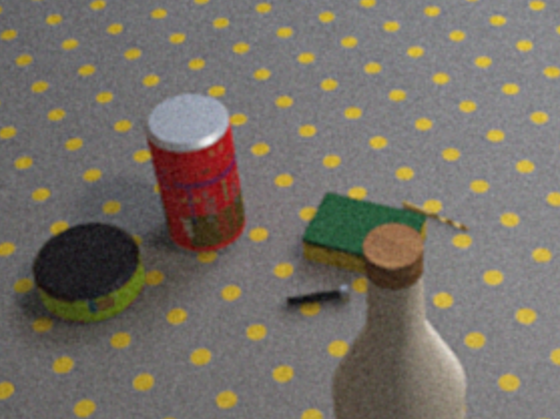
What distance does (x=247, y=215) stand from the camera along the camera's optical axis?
41.66 inches

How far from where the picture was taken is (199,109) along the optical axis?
97.3 centimetres

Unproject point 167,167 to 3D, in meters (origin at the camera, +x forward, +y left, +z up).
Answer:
(0.964, 0.086, 0.032)

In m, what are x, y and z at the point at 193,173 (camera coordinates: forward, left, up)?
(0.963, 0.066, 0.028)

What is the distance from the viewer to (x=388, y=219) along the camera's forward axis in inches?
39.47

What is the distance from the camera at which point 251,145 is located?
1.121 meters

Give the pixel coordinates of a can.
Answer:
[89,273]

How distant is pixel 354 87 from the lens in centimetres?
116.6

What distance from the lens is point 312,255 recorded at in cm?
100.7

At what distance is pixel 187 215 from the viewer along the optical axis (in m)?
0.997

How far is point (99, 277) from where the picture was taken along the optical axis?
0.975 metres
